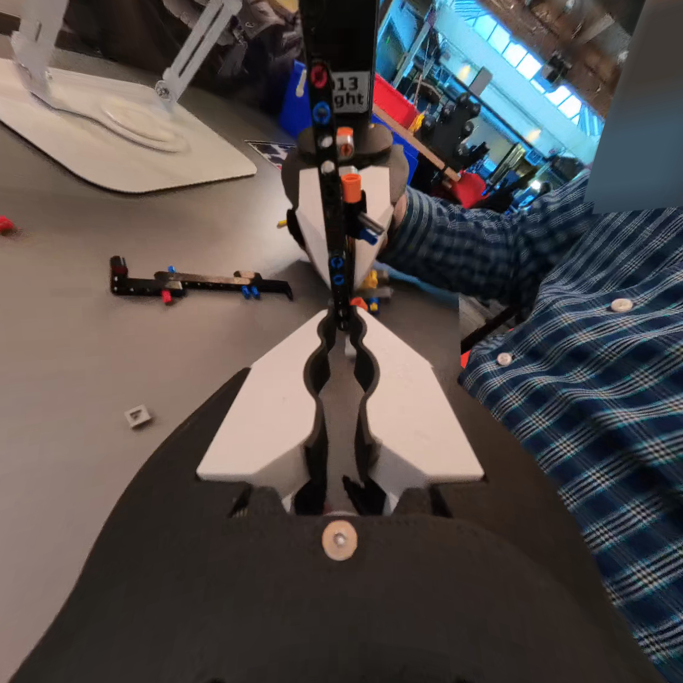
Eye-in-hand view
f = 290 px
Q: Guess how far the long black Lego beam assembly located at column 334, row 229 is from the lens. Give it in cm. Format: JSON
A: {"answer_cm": 11.3}
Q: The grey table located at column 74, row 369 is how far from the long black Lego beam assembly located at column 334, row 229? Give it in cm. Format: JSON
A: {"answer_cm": 13.9}
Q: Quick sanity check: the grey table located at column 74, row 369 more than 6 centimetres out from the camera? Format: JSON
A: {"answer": true}
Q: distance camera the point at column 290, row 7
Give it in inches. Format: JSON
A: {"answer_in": 11.9}
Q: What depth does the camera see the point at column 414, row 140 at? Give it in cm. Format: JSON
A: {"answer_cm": 153.3}
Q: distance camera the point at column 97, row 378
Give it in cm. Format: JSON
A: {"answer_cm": 13.9}
